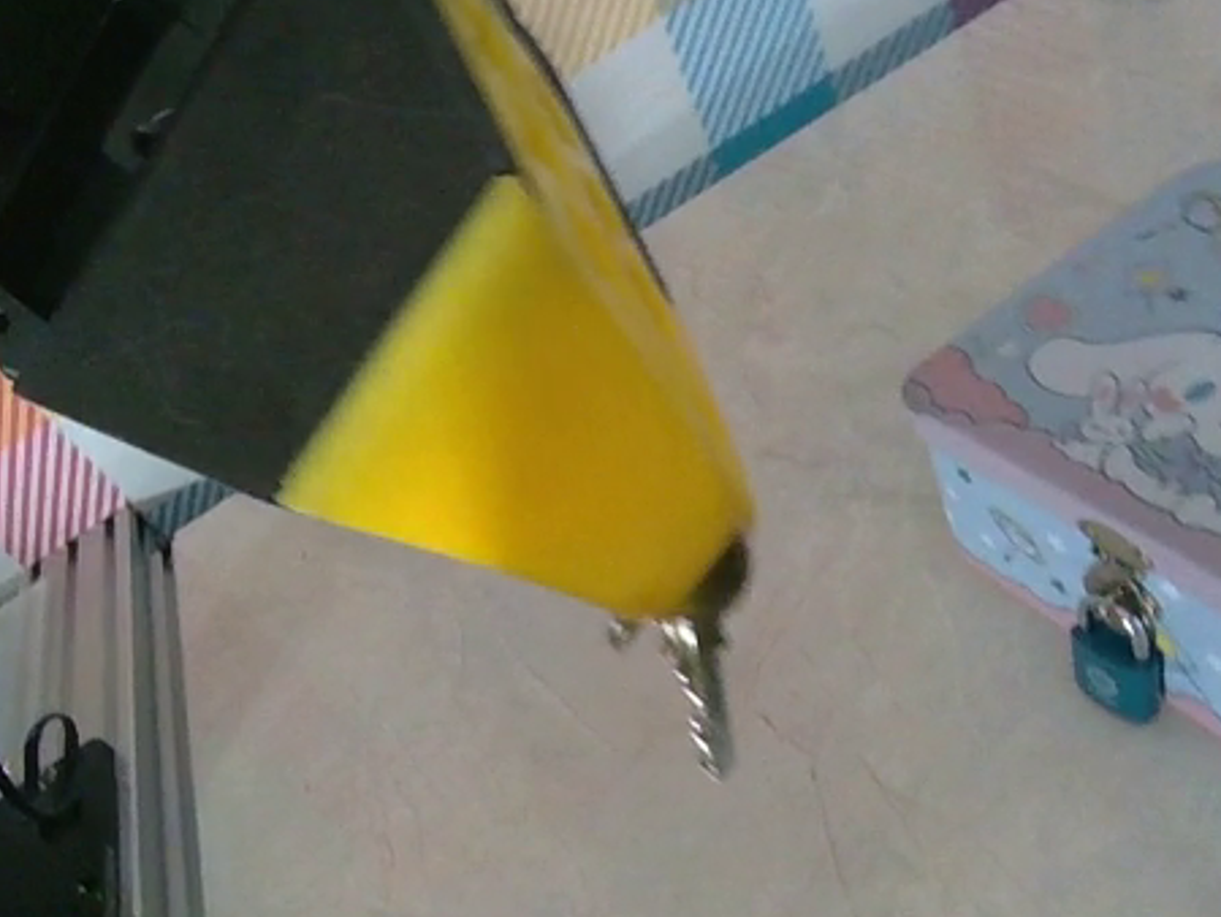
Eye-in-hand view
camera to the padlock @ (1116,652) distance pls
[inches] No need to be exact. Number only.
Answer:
12
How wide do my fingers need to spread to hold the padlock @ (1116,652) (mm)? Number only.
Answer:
22
